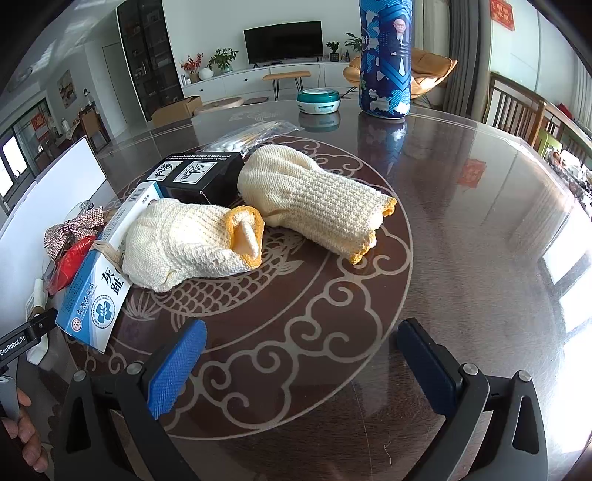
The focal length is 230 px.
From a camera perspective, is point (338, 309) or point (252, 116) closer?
point (338, 309)

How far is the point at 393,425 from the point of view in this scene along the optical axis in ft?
0.247

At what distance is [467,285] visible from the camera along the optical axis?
0.113m

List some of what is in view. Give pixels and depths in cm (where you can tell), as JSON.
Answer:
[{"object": "black box", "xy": [196, 174], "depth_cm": 15.3}, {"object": "tall blue canister", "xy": [385, 56]}, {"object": "teal round tin", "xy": [318, 101], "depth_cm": 27.2}]

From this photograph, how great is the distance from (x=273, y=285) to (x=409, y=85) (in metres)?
0.322

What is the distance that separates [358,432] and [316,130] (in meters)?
0.292

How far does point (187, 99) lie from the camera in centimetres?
182.1

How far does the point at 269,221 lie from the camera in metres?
0.138

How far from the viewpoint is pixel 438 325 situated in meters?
0.102

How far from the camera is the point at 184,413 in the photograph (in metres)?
0.083

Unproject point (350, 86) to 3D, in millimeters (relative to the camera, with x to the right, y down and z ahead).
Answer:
(503, -1687, 1798)

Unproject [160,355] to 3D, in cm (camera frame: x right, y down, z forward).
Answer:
(-5.2, 3.7, 6.7)

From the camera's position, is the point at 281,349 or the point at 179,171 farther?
the point at 179,171

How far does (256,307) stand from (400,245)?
0.095 m

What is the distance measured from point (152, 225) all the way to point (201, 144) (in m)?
0.216

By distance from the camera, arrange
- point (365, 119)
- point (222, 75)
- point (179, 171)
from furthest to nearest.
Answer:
point (222, 75), point (365, 119), point (179, 171)

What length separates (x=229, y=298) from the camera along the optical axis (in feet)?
0.404

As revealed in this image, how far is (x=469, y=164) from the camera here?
197 millimetres
